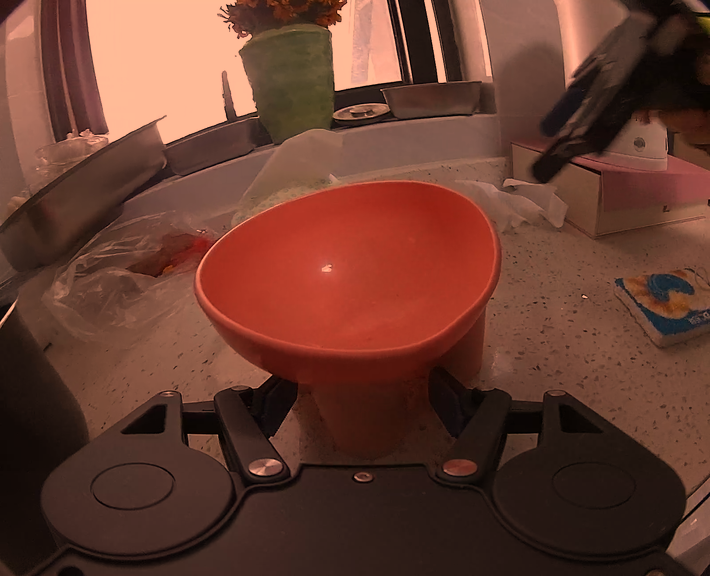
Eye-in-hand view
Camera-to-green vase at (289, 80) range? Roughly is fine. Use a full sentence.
The green vase at (289, 80) sits 34 cm from the camera.
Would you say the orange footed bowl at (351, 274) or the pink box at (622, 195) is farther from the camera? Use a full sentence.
Of the orange footed bowl at (351, 274) and the pink box at (622, 195), the camera is farther from the pink box.
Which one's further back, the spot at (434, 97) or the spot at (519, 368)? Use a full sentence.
Comparing the spot at (519, 368) and the spot at (434, 97), the more distant object is the spot at (434, 97).
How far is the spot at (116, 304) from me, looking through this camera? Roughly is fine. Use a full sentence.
The spot at (116, 304) sits 25 cm from the camera.
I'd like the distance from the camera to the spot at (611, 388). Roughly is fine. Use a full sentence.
By my estimate, the spot at (611, 388) is 14 cm from the camera.
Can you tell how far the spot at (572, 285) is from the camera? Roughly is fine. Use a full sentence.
The spot at (572, 285) has a depth from the camera of 22 cm.
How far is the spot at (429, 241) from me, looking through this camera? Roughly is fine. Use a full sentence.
Relative to the camera, the spot at (429, 241) sits at a depth of 17 cm.
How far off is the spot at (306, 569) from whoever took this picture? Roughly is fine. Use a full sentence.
Looking through the camera, the spot at (306, 569) is about 3 cm away.
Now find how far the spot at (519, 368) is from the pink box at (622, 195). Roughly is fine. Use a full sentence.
Between the pink box at (622, 195) and the spot at (519, 368), the distance is 23 cm.
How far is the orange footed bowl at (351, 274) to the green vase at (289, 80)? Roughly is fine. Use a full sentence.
The green vase at (289, 80) lies at a distance from the orange footed bowl at (351, 274) of about 30 cm.
